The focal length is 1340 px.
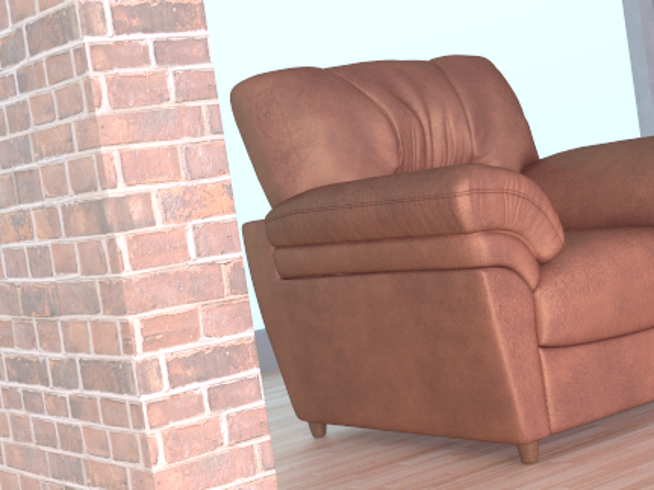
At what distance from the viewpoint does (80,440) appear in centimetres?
221

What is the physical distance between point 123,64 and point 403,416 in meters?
1.27

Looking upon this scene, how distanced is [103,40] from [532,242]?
3.50 feet

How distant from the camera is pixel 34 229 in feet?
7.34

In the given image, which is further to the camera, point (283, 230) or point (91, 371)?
point (283, 230)

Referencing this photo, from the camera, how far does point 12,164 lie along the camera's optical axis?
2270mm

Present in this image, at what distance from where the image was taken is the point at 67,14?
6.59 ft

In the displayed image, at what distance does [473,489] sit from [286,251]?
83 centimetres

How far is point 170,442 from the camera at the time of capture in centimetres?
202

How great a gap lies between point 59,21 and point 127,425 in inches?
23.8

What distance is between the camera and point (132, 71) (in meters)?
2.01

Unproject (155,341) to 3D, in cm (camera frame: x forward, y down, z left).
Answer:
(201, 14, 25)

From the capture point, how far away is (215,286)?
6.80ft

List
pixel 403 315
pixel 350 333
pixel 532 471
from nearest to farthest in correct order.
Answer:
pixel 532 471, pixel 403 315, pixel 350 333

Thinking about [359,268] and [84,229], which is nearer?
[84,229]

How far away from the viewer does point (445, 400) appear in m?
2.84

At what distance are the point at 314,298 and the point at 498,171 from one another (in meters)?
0.66

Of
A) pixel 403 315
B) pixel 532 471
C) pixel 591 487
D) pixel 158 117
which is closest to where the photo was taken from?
pixel 158 117

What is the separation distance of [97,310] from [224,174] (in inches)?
11.0

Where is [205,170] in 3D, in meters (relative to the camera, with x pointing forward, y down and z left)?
(2.07, -0.11, 0.18)

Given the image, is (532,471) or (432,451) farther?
(432,451)

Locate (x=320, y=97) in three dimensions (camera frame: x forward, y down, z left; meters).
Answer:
(3.28, -0.36, 0.01)

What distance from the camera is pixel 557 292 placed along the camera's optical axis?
272 cm
